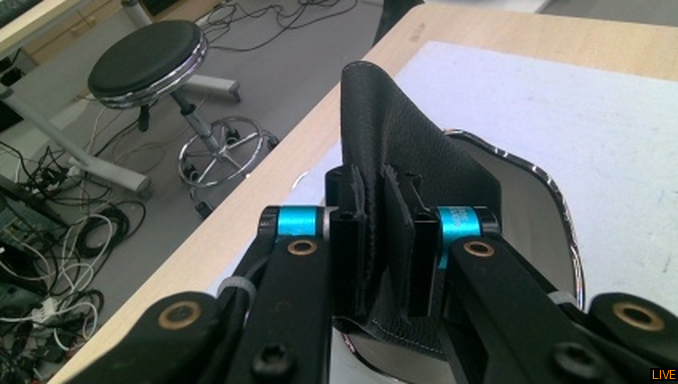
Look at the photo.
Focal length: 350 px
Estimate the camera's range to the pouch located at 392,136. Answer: 14.5 cm
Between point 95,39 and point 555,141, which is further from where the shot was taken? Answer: Point 95,39
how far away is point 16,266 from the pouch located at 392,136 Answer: 150.8 cm
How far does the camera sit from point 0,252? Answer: 112.2 cm
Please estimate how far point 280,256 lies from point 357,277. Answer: 2.4 cm
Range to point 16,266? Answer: 114.6 cm
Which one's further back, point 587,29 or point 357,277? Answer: Point 587,29
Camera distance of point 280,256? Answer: 7.1 cm
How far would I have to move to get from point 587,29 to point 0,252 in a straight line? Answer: 160.8 cm
